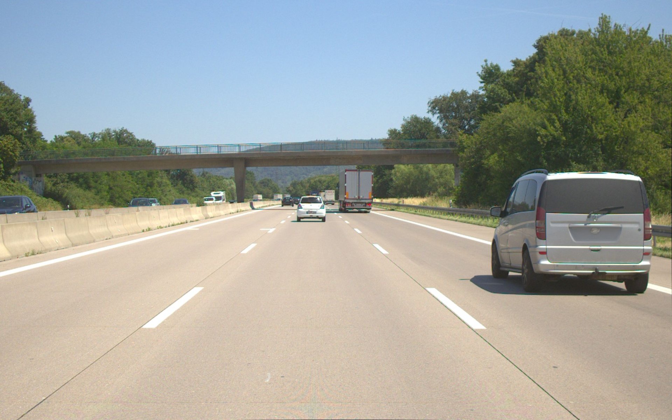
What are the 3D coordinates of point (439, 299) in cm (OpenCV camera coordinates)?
(154, 136, 1752)

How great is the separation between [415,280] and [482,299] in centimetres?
392

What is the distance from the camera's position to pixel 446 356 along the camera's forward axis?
37.2 ft

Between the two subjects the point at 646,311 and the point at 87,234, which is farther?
the point at 87,234

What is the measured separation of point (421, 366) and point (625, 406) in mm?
2359

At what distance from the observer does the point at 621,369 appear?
35.2 feet

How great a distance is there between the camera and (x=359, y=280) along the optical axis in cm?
2083

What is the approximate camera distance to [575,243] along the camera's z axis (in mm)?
16879

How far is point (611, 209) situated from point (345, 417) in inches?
377

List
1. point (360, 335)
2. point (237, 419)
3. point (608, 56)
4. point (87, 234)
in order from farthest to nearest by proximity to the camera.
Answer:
1. point (608, 56)
2. point (87, 234)
3. point (360, 335)
4. point (237, 419)

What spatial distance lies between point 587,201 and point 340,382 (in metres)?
8.13

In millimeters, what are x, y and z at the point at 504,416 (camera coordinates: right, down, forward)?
(1179, 1450, 8301)

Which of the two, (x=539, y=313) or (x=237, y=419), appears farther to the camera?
(x=539, y=313)

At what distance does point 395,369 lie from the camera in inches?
412

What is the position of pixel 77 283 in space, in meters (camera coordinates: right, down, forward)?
(-4.33, 1.30, 20.24)

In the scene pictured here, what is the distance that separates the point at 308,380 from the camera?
385 inches

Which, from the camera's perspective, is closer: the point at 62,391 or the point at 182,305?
the point at 62,391

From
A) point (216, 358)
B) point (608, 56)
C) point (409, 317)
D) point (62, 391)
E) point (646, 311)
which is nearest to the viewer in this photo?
point (62, 391)

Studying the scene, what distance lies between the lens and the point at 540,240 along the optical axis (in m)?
18.4

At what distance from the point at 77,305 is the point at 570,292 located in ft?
22.7

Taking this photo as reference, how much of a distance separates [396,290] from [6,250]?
11.5 metres

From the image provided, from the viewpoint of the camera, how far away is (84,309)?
1563 cm

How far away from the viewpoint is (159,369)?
34.3 ft
